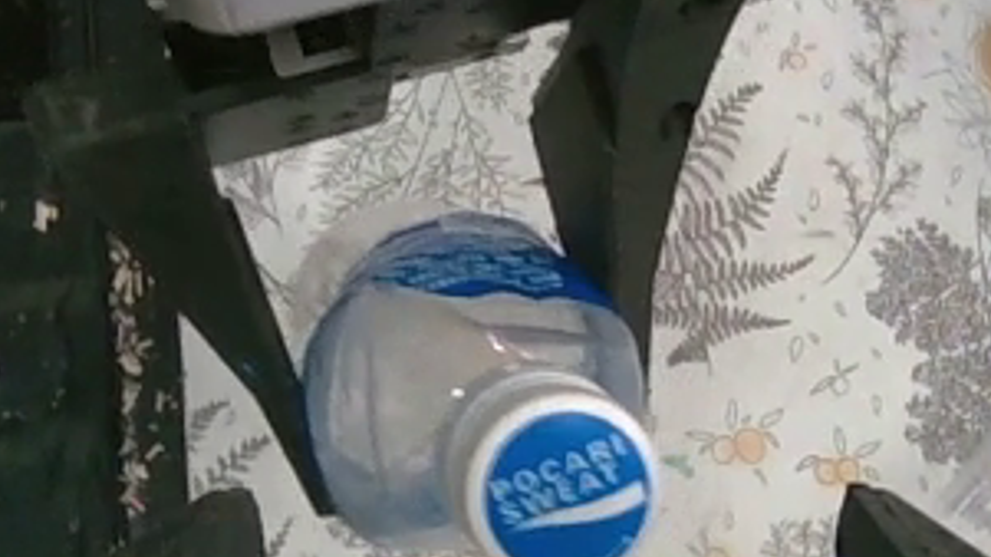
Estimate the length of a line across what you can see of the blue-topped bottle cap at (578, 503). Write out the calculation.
True size ≈ 2.9 cm
Edge pixels: (493, 418), (631, 556)
Size in the image = √((631 - 493)² + (556 - 418)²) = 195 px
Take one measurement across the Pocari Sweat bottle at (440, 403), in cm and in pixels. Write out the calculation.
True size ≈ 6.3 cm
Edge pixels: (309, 423), (645, 373)
Size in the image = √((645 - 309)² + (423 - 373)²) = 340 px
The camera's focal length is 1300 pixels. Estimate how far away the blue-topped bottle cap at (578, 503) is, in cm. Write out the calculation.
Depth = focal length · true size / size in the image = 1300 · 2.9 / 195 = 19.3 cm
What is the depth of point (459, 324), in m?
0.232
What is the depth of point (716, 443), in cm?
46.4
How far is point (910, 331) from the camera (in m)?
0.484
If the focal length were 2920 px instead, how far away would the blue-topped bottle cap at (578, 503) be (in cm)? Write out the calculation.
Depth = focal length · true size / size in the image = 2920 · 2.9 / 195 = 43.4 cm
